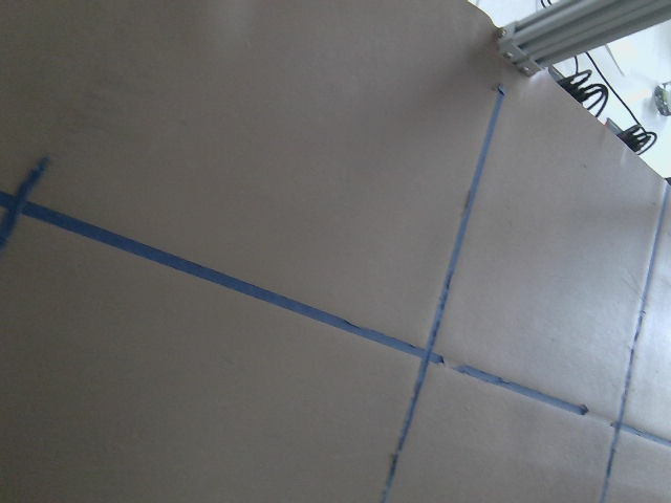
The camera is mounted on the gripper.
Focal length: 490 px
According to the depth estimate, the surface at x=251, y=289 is 0.423 m from the camera.
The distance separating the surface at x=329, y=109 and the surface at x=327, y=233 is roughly 0.119 m.
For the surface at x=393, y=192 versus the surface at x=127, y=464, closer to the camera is the surface at x=127, y=464.
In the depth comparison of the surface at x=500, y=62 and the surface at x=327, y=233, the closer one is the surface at x=327, y=233.
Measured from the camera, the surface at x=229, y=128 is 0.416 m away.
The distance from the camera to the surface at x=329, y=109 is 0.467 m.
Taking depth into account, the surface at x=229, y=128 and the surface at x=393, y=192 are 0.180 m apart.
